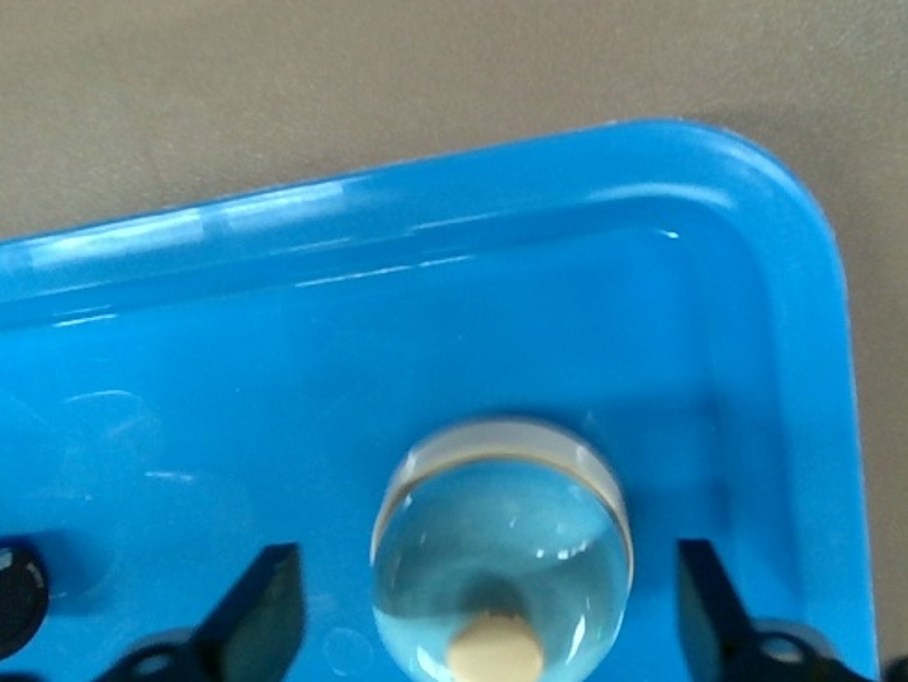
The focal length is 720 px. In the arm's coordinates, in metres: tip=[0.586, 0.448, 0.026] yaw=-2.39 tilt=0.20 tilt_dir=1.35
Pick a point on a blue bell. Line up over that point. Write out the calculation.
Blue bell: at (504, 569)
Spot straight below the gripper: (487, 561)
Error right in the image ≈ 0.005 m
Error up in the image ≈ 0.005 m
Image right, in the arm's axes = (cos(yaw), sin(yaw)) = (cos(-2.39), sin(-2.39)) = (-0.731, -0.683)
Image up, in the arm's axes = (-sin(yaw), cos(yaw)) = (0.683, -0.731)
Move = error right · image right + error up · image up = 0.005 · (-0.731, -0.683) + 0.005 · (0.683, -0.731) = (0.000, -0.007) m
New position = tip + move = (0.586, 0.448) + (0.000, -0.007) = (0.586, 0.441) m
Length of the move = √(0.000² + (-0.007)²) = 0.007 m
Lined up to begin with (within 0.02 m)? 0.007 < 0.02, so yes
